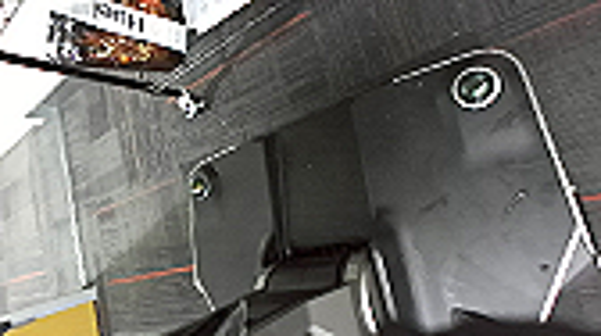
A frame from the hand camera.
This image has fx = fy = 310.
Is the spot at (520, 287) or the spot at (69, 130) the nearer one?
The spot at (520, 287).
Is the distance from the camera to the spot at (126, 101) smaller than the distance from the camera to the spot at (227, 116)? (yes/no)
No
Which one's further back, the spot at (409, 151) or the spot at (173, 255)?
The farther one is the spot at (173, 255).
